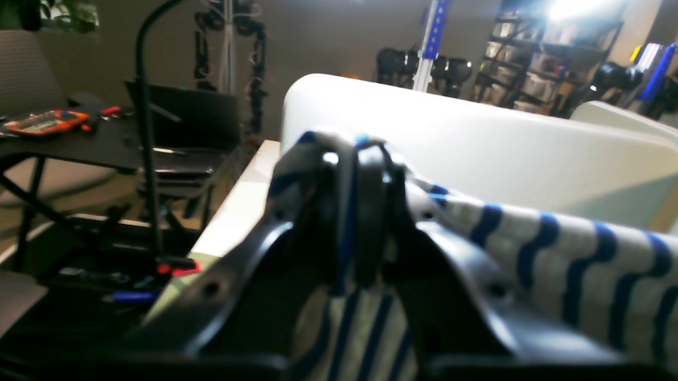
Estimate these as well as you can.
[request] The surface at (617, 204) vs the surface at (161, 118): is the first one nearer the camera?
a) Yes
b) No
[reply] a
[request] The surface at (542, 156) vs the surface at (28, 256): is the first one nearer the camera?
a) Yes
b) No
[reply] a
[request] The surface at (604, 213) vs the surface at (279, 17): is the first one nearer the camera?
a) Yes
b) No
[reply] a
